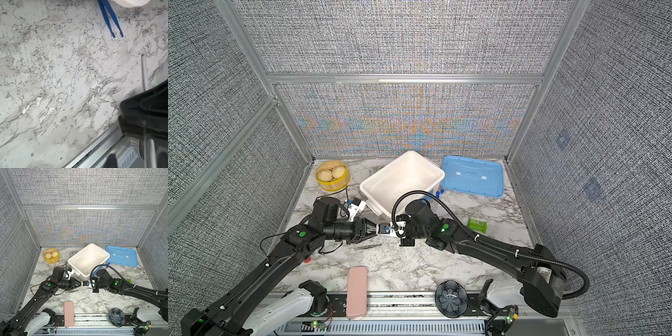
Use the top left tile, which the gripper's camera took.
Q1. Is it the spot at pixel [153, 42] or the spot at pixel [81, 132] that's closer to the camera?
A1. The spot at pixel [81, 132]

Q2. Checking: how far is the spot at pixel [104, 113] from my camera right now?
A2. 0.368 m

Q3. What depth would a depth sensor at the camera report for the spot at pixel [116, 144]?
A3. 0.412 m

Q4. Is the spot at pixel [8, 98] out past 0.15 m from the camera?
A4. Yes

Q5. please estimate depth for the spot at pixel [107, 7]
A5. 0.304 m

